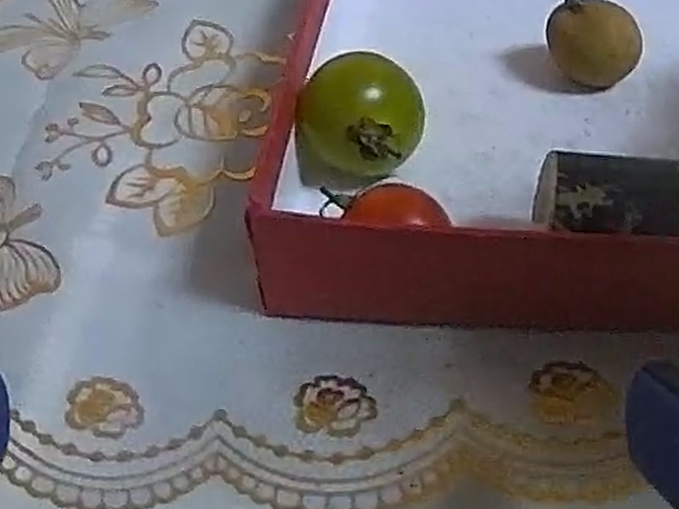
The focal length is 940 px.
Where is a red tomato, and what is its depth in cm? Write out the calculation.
Position in the image: (383, 204)
Edge pixels: (350, 200), (440, 207)
Size in the image = √((440 - 350)² + (207 - 200)²) = 90 px
True size ≈ 2.1 cm
Depth = focal length · true size / size in the image = 940 · 2.1 / 90 = 21.9 cm
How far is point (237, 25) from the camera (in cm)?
34.5
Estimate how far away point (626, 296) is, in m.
0.20
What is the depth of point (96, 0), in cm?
37.0
